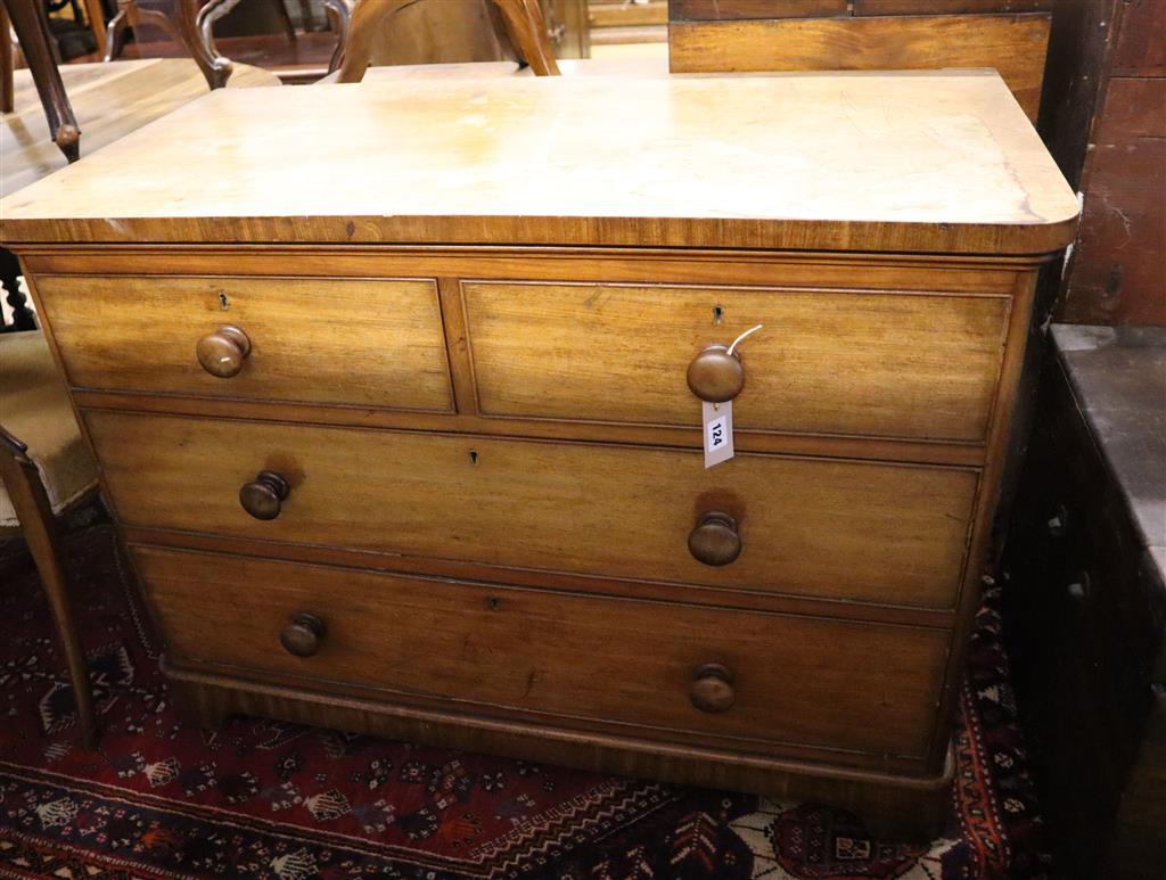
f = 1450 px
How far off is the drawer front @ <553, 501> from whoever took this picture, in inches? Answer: 63.6 in
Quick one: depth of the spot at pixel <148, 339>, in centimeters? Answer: 160.8 cm
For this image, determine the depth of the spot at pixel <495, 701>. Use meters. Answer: 1.821 m
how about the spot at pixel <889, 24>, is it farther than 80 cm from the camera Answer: yes
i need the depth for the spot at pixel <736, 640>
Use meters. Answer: 1.666 m
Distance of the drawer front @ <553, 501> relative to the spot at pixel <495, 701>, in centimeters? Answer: 33.9 cm
